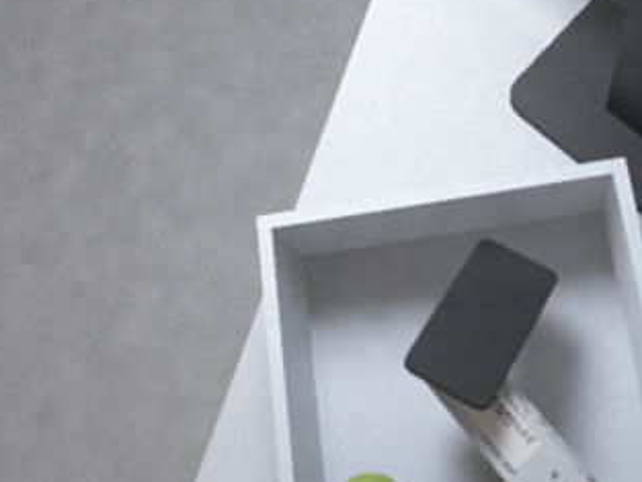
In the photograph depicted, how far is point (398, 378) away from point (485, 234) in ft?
0.496

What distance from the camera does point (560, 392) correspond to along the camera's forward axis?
2.683 feet

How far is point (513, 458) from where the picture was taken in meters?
0.708

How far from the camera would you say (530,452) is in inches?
27.70

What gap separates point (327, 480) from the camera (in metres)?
0.843

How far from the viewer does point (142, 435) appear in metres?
1.631

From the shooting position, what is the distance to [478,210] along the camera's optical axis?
2.619 ft

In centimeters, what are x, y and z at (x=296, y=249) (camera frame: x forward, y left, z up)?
(86.2, 2.2, -0.7)

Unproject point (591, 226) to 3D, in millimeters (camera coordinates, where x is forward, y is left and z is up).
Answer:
(843, -243, 13)

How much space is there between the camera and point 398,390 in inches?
33.35

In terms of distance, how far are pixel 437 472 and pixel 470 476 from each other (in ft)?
0.092

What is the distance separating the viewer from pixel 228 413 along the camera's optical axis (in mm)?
878

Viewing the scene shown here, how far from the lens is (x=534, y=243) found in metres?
0.851

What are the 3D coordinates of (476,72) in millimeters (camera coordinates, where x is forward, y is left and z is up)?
(901, -151, 163)
